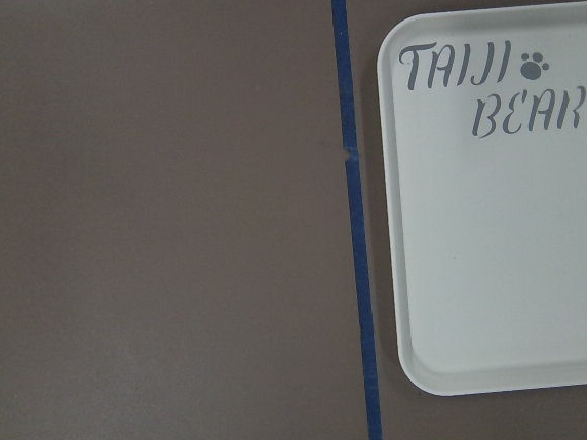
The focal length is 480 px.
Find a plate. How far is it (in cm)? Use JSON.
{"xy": [527, 215], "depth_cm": 34.0}
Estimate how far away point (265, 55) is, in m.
0.334
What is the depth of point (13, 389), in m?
0.352
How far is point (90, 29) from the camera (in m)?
0.333
